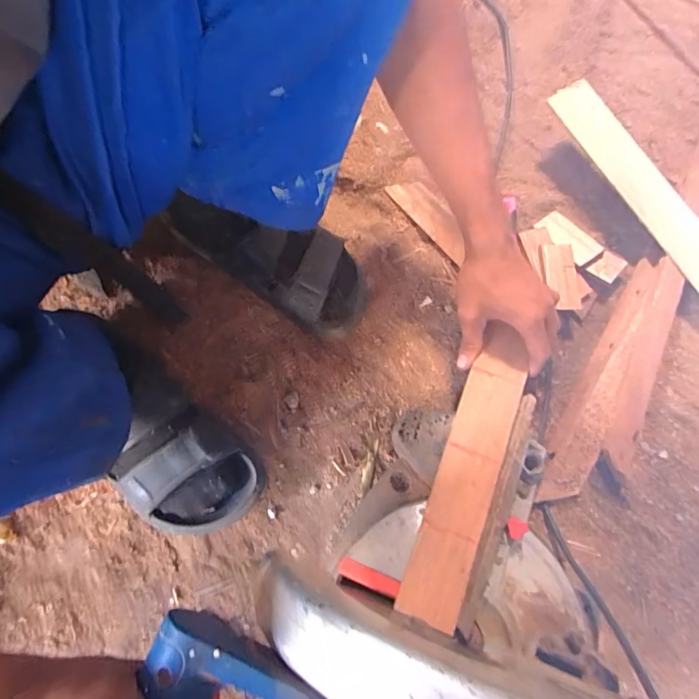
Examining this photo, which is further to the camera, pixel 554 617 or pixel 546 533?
pixel 546 533

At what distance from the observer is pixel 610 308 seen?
0.539 m

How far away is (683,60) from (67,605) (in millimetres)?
1005

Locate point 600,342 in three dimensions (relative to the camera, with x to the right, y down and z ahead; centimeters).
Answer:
(28.8, -0.8, 52.3)

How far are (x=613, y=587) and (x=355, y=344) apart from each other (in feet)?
1.183

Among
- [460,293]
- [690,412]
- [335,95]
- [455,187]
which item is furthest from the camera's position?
[690,412]

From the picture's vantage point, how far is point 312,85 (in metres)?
0.260

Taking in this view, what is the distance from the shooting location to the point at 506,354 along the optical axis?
1.487ft

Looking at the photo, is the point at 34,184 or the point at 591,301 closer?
the point at 34,184

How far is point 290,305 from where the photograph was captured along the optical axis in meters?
0.490

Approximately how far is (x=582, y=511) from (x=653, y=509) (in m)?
0.075

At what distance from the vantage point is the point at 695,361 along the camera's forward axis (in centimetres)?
51.4

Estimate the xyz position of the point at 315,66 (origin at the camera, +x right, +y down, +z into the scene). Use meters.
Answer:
(-0.019, -0.153, 0.246)

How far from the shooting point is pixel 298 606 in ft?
0.841

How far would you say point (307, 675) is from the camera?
237 mm

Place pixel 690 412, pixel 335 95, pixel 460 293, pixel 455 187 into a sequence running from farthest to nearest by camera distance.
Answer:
pixel 690 412
pixel 460 293
pixel 455 187
pixel 335 95

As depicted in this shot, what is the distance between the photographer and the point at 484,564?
39.9cm

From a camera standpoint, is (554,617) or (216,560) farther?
(216,560)

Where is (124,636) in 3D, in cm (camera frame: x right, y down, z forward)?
(-21.5, 27.4, 43.4)

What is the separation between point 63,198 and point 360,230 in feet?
1.087

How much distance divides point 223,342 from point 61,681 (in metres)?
0.325

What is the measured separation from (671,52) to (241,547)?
860 mm

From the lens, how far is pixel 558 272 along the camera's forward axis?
51.8 centimetres
